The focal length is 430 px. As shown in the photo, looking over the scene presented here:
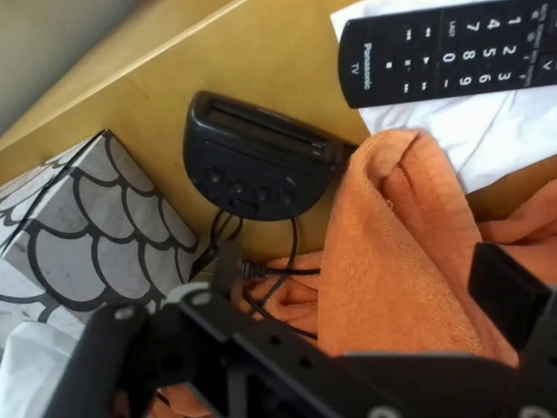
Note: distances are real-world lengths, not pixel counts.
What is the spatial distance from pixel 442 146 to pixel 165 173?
0.630ft

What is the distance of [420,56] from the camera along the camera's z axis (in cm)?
23.6

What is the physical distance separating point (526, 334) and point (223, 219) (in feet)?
0.785

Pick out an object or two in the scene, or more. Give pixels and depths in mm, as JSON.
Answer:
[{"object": "remote", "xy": [491, 52], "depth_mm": 234}, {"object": "towel", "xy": [393, 278], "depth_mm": 267}, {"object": "clock", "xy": [261, 153], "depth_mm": 249}, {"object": "box", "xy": [91, 243], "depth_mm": 235}, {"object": "white sheet", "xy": [491, 128], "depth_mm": 263}]

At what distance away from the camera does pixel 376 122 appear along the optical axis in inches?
11.02

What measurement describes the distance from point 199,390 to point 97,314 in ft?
0.108

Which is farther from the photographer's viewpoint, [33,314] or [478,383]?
[33,314]

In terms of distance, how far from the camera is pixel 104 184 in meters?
0.263

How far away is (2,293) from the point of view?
19.5 cm

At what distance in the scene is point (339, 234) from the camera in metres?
0.279

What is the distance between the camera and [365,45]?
9.32 inches

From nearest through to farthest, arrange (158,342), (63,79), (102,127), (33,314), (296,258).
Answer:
1. (158,342)
2. (33,314)
3. (102,127)
4. (296,258)
5. (63,79)

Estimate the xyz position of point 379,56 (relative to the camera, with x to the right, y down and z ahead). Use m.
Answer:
(0.056, -0.085, 0.238)

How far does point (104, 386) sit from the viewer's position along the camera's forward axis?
0.083m

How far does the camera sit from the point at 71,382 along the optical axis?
0.084 m

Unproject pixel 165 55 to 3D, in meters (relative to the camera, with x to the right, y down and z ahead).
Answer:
(-0.070, -0.095, 0.263)

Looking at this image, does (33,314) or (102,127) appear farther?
(102,127)

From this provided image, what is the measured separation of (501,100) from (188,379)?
9.24 inches
